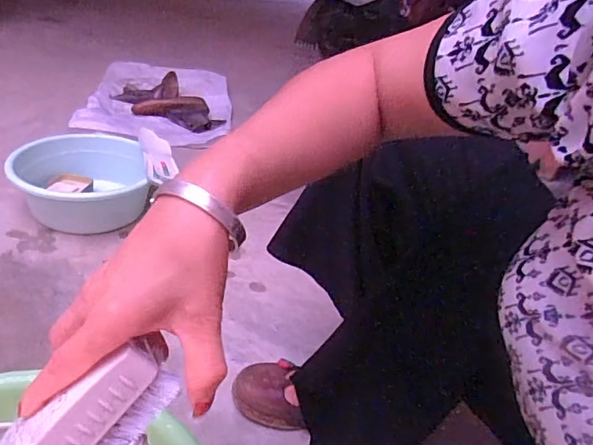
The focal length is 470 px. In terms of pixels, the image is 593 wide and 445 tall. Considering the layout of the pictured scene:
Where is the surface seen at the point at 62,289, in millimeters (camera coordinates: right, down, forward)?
(-425, 120, 793)

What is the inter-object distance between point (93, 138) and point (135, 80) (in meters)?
1.08

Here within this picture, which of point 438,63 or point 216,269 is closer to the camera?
point 216,269

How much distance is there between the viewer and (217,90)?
2.08m

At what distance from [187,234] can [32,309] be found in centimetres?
66.2

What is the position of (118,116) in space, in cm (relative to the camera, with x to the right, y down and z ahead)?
(-60.1, -35.6, 150.1)

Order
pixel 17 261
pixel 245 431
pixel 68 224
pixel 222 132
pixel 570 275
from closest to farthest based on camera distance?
pixel 570 275
pixel 245 431
pixel 17 261
pixel 68 224
pixel 222 132

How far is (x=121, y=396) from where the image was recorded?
0.22 m

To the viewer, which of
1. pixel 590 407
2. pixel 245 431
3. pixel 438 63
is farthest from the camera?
pixel 245 431

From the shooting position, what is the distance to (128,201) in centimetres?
98.9

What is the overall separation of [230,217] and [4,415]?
393 mm

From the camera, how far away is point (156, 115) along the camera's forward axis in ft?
5.23

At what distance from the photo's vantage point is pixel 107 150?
43.38 inches

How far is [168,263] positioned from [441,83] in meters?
0.18

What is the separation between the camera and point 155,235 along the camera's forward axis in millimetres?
222

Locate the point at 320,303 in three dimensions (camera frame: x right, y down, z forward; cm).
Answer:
(3.7, 14.7, 87.3)

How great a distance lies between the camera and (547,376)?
251 millimetres

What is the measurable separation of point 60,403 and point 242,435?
1.424 ft

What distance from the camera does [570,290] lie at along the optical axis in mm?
254

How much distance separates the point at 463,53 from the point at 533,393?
181 millimetres

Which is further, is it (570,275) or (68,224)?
(68,224)

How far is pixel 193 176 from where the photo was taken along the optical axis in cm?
23.4

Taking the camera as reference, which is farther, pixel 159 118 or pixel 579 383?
pixel 159 118
